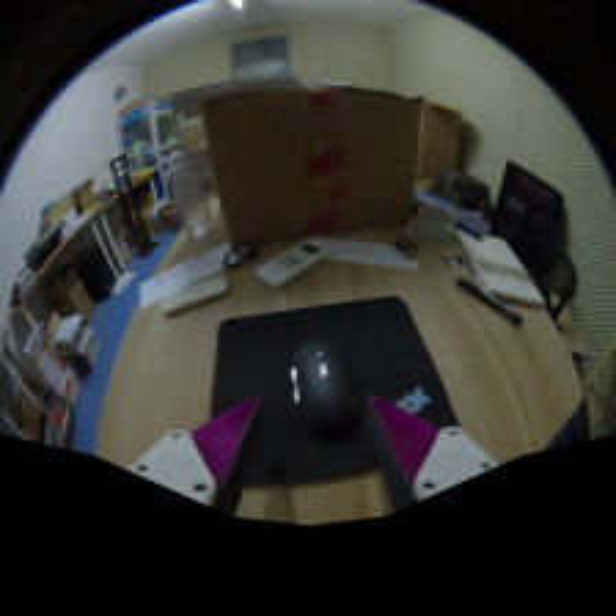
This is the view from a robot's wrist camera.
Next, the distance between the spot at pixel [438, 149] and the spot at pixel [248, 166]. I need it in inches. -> My estimate is 80.5 in.
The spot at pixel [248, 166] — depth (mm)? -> It's about 353 mm away.
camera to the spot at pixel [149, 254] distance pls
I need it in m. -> Close to 2.024 m.
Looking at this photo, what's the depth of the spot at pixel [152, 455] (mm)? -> Its depth is about 72 mm.
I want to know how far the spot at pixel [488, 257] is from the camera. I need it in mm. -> That's 390 mm.
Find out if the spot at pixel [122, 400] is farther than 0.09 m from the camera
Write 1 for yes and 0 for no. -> 1
